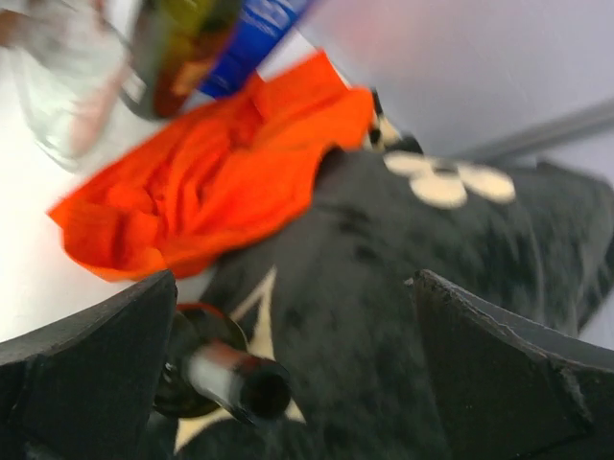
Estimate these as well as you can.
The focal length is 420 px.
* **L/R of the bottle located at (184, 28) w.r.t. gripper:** left
